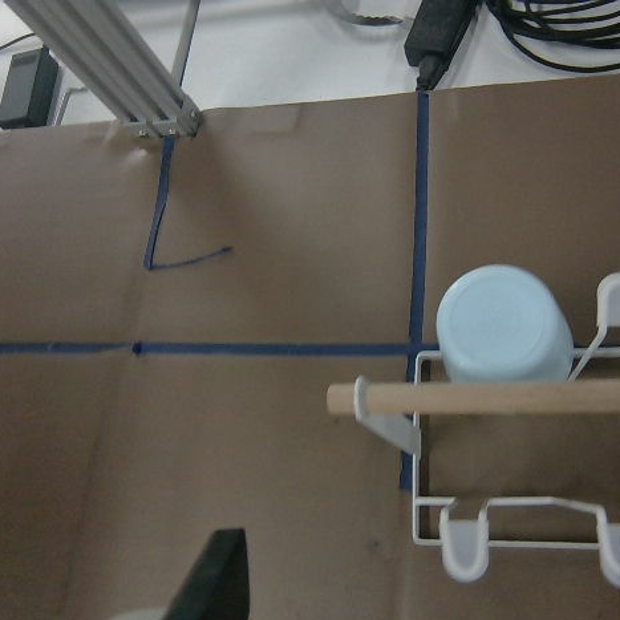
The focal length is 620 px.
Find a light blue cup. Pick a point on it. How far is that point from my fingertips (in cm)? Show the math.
Where the fingertips would meet: at (431, 541), depth: about 16.0 cm
Light blue cup: at (503, 331), depth: about 29.5 cm
Ahead = object depth - fingertip depth = 29.5 - 16.0 = 13.5 cm
Right of the fingertips: about 4.4 cm
Down from the fingertips: about -5.2 cm
Straight-line distance = sqrt(ahead^2 + right^2 + down^2) = sqrt(13.5^2 + 4.4^2 + (-5.2)^2) = 15.1 cm
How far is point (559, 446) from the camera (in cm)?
41.7
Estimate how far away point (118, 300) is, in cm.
53.5
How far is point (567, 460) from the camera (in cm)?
41.3
